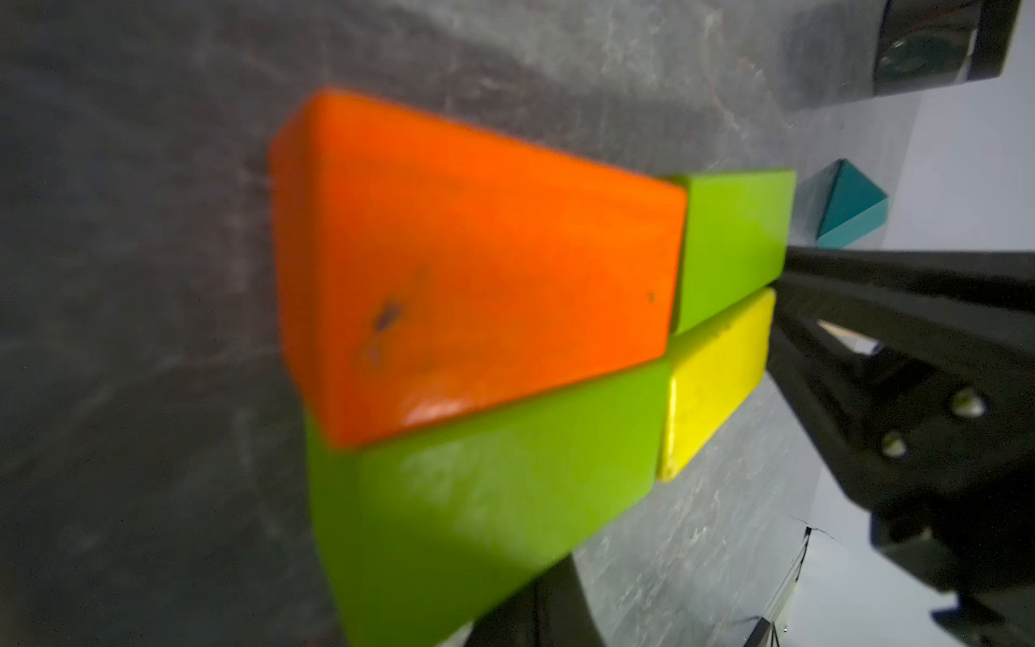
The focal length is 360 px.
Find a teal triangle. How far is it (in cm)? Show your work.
Location: (857, 207)
Endpoints: (828, 201), (886, 220)
Apparent size = √((886 − 828)² + (220 − 201)²) = 61 px
True size ≈ 3.7 cm
Depth = focal length × true size ÷ apparent size = 360 × 3.7 ÷ 61 = 21.8 cm
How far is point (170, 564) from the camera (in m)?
0.051
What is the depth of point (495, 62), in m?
0.069
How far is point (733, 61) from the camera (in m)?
0.126
